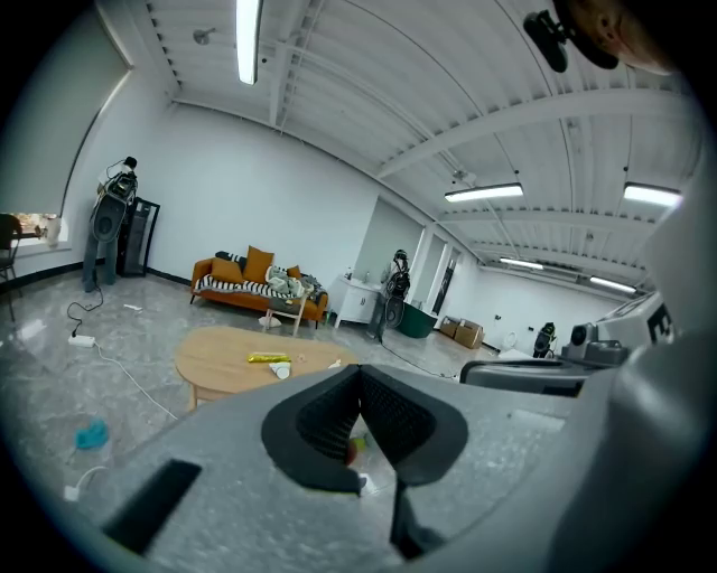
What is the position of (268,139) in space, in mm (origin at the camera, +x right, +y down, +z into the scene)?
(-1385, -2191, 1990)

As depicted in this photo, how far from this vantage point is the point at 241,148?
1.841m

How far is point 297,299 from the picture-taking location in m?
2.223

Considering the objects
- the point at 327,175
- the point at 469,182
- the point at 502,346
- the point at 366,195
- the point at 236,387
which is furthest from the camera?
the point at 502,346

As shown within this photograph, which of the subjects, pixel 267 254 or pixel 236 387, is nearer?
pixel 236 387

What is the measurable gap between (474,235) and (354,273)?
353.4 centimetres

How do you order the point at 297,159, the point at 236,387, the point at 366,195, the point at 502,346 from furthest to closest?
the point at 502,346 > the point at 366,195 > the point at 297,159 > the point at 236,387

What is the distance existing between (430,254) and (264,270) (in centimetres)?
388.6

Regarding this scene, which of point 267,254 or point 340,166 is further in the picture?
point 340,166

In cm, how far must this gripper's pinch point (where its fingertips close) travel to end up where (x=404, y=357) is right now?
259.7

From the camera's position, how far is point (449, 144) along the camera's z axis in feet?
4.847

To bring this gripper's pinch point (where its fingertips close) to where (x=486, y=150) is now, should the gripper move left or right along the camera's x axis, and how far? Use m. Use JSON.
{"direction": "right", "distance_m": 1.583}

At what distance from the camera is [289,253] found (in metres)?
2.556

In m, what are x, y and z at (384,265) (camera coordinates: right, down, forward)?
(0.581, -0.305, 3.572)

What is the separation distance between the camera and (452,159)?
6.180 feet

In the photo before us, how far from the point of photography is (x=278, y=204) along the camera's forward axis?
7.606ft

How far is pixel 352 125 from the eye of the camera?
1904mm

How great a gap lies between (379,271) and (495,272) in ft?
14.774

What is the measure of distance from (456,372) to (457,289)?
338.1 centimetres

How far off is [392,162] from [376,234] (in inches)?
53.69

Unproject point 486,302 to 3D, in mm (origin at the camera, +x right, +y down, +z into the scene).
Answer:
(4395, 778, 4921)

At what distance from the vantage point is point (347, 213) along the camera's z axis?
2880 mm

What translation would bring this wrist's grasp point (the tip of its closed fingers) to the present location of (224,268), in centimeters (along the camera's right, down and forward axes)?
(-167.8, -20.3, 169.7)

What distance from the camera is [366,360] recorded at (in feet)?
6.404

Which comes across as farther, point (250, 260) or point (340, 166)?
point (340, 166)

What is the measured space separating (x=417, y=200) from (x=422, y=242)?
107.2cm

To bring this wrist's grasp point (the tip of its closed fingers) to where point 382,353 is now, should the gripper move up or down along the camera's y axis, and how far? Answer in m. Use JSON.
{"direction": "down", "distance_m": 0.998}
